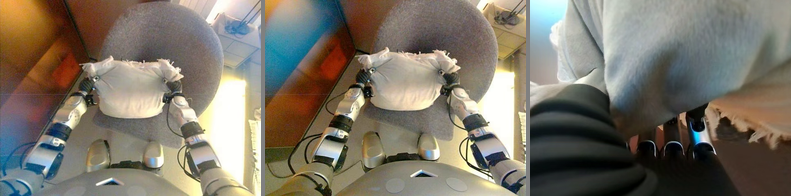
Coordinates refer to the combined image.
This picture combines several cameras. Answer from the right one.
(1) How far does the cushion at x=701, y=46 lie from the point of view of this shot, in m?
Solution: approx. 0.056 metres
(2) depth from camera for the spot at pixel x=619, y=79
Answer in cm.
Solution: approx. 6.3 centimetres
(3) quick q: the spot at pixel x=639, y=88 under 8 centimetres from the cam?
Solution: yes
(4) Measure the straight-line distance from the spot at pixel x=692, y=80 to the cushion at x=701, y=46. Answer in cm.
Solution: approx. 1.5 centimetres
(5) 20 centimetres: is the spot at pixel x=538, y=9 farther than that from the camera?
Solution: yes
